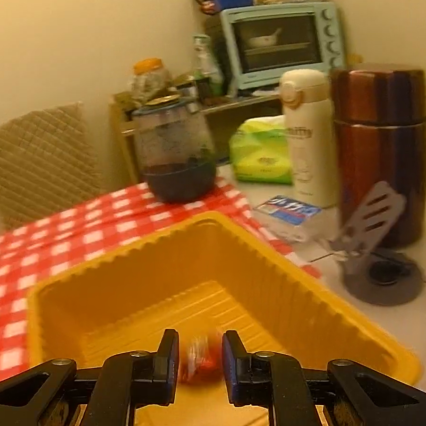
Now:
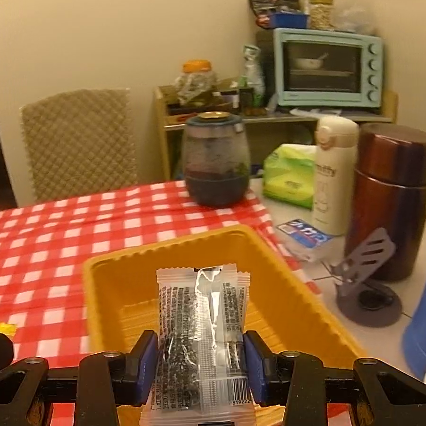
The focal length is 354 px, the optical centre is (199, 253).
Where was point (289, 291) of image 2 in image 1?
[281, 279]
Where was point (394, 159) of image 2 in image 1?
[377, 95]
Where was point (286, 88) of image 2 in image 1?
[244, 71]
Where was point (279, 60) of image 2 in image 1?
[231, 42]
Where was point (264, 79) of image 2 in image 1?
[220, 66]
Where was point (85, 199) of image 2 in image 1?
[44, 222]
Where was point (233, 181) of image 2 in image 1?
[197, 169]
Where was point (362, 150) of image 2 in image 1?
[337, 100]
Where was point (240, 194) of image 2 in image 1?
[209, 184]
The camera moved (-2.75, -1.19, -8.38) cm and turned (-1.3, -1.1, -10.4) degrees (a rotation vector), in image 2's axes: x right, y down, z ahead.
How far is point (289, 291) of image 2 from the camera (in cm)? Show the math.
Same point in image 1: (281, 279)
Lens distortion: small
Without the rotation = (281, 279) rotated by (1.3, 1.1, 10.4) degrees = (283, 286)
Shift in x = 283 - 289 = -6 px, too small to triangulate
Estimated depth ≈ 35.1 cm
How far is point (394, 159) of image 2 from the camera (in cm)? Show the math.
Same point in image 1: (377, 95)
Lens distortion: too large to triangulate
Estimated depth ≈ 36.0 cm
